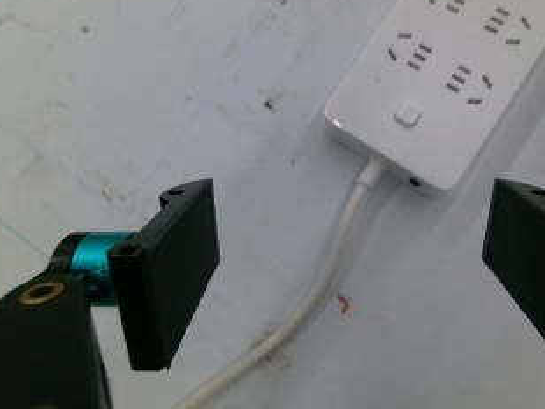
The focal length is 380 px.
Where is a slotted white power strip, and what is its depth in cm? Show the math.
Position in the image: (421, 99)
Edge pixels: (389, 16), (511, 97)
Span in pixels = √((511 − 389)² + (97 − 16)²) = 146 px
Real span ≈ 8.4 cm
Depth = focal length × real span / span in pixels = 380 × 8.4 / 146 = 21.9 cm
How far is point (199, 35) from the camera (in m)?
0.27
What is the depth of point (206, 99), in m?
0.26
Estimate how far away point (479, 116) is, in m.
0.21
